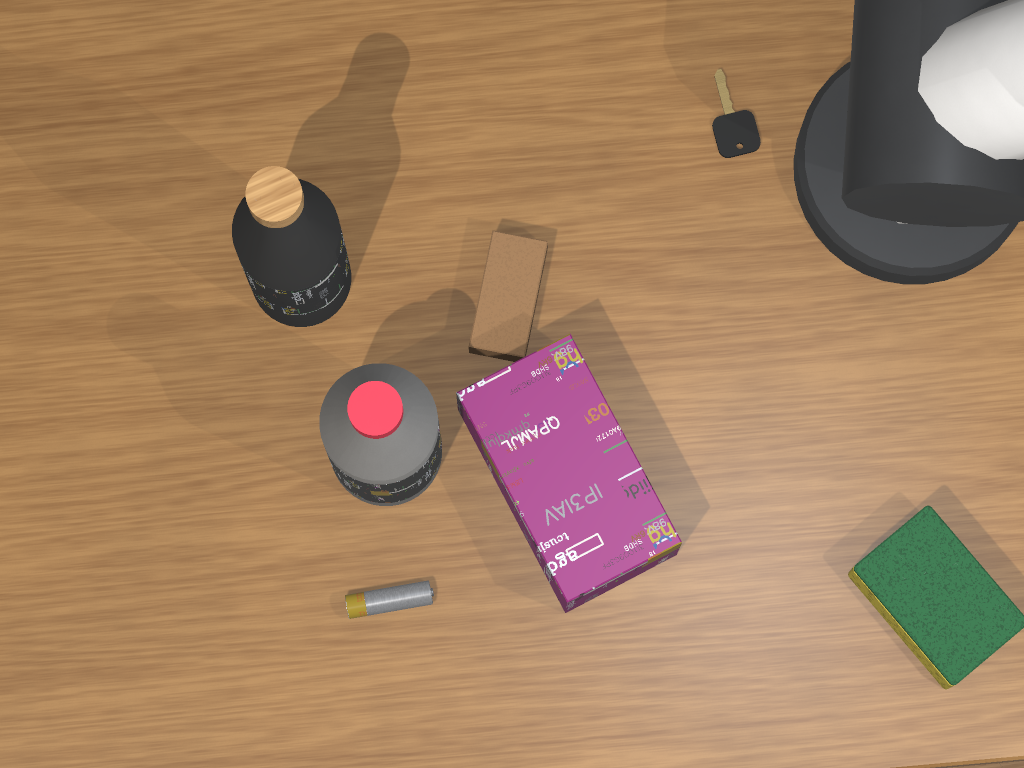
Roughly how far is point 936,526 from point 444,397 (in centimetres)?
29.9

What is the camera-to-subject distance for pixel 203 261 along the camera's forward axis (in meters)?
1.991

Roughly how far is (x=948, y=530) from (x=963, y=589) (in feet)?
0.115

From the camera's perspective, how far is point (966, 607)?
6.295 feet

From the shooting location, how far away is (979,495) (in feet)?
6.459

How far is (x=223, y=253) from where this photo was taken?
6.535 ft

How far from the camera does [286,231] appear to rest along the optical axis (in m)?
1.789

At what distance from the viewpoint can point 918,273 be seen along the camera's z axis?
195.7 cm

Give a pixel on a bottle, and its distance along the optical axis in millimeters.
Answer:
(381, 434), 1809 millimeters

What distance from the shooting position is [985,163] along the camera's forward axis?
1.778 metres

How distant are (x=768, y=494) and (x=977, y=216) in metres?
0.227

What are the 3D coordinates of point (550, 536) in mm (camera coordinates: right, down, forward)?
(22, 87, 1898)

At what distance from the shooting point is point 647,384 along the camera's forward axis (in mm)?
1979

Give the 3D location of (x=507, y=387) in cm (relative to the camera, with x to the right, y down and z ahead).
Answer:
(-0.3, 0.2, 191.1)

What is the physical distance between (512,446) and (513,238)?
137 millimetres

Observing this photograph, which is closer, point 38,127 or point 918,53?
point 918,53

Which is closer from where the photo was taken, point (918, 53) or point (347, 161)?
point (918, 53)
